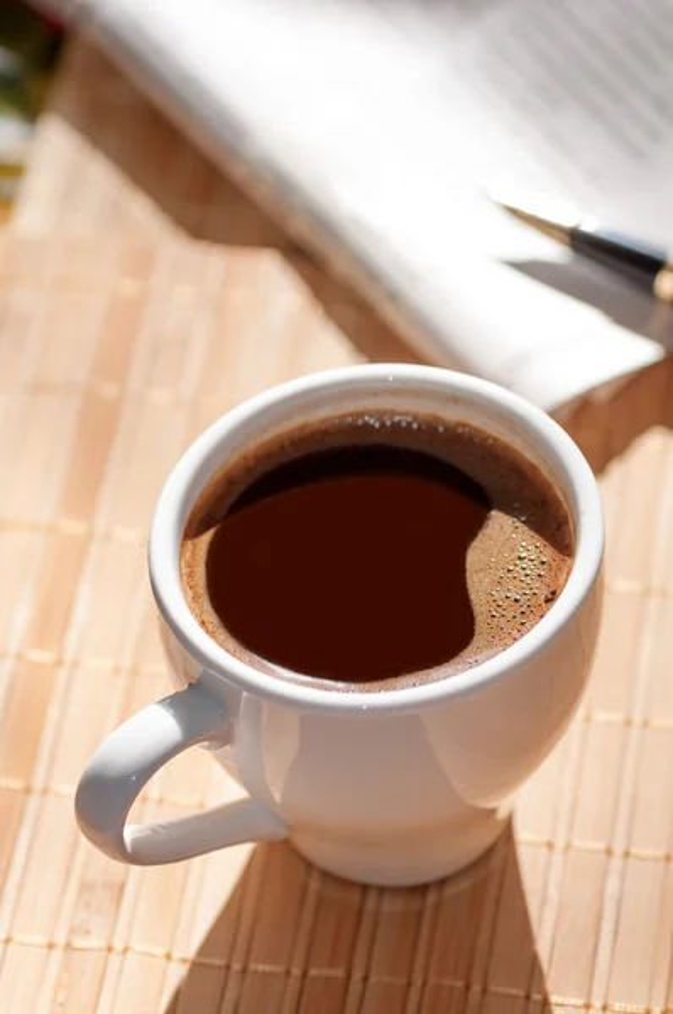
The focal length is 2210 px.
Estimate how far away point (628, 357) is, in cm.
51.6
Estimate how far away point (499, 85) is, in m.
0.580
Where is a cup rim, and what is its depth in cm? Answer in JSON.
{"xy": [399, 695], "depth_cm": 38.1}
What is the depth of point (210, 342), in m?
0.548
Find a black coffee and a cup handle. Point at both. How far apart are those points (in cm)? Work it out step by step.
Black coffee: at (374, 551), depth ≈ 42.6 cm
Cup handle: at (139, 768), depth ≈ 38.3 cm
Gap across the image ≈ 5.5 cm
Depth gap = 42.6 - 38.3 = 4.3 cm
Total distance = √(gap across the image² + depth gap²) = √(5.5² + 4.3²) = 7.0 cm
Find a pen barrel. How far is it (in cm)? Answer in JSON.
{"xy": [621, 254], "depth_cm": 52.9}
